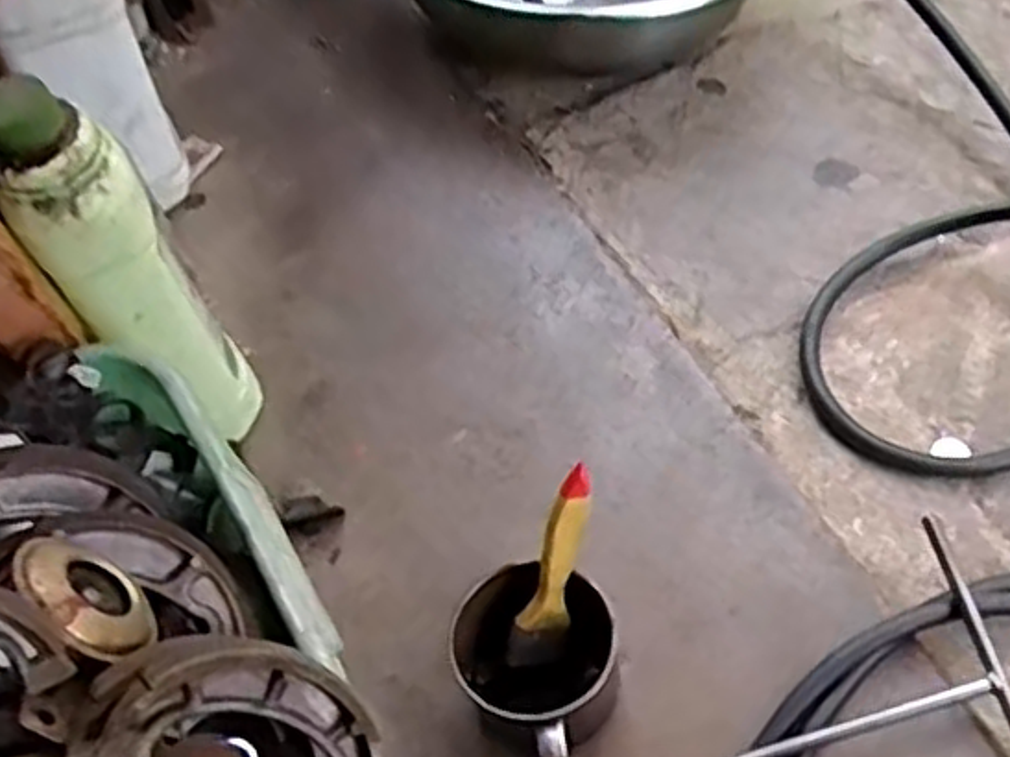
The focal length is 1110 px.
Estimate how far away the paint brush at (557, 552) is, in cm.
57.5
